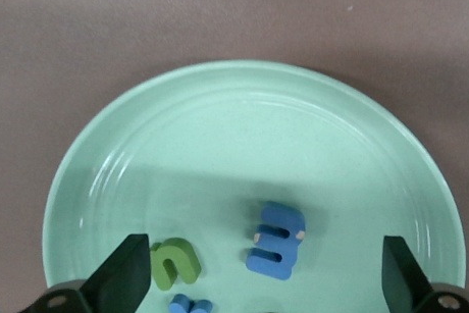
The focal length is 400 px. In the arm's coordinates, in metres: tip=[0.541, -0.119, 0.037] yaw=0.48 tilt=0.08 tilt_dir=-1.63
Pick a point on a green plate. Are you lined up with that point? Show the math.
Green plate: pixel (184, 157)
Going straight down, the gripper lands at: (272, 223)
Gap right in the image ≈ -0.046 m
Gap up in the image ≈ 0.032 m
Image right, in the arm's axes = (cos(yaw), sin(yaw)) = (cos(0.48), sin(0.48)) = (0.887, 0.462)
Image up, in the arm's axes = (-sin(yaw), cos(yaw)) = (-0.462, 0.887)
Move = gap right × image right + gap up × image up = -0.046 × (0.887, 0.462) + 0.032 × (-0.462, 0.887) = (-0.056, 0.007) m
Goal = tip + move = (0.541, -0.119) + (-0.056, 0.007) = (0.485, -0.112) m
Distance to move = √((-0.056)² + 0.007²) = 0.056 m
Lined up (within 0.02 m)? 0.056 ≥ 0.02, so no
